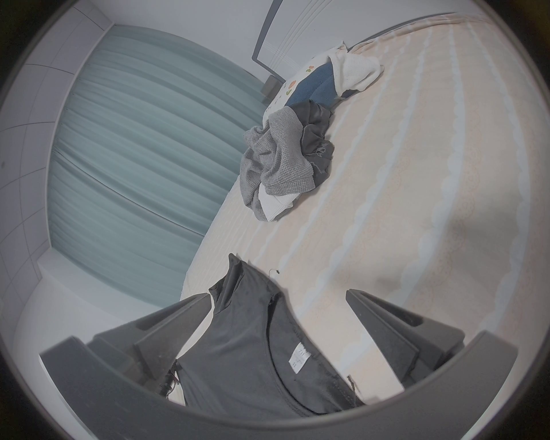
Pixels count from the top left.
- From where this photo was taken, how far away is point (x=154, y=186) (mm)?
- Approximately 1224 millimetres
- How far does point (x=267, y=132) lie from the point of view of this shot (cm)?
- Approximately 24.3 centimetres
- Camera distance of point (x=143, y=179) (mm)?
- Approximately 1153 millimetres
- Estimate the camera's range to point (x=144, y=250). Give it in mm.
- Approximately 1435 millimetres
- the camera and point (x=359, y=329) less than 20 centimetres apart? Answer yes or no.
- Yes
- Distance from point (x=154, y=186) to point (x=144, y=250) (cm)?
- Approximately 83.3 centimetres
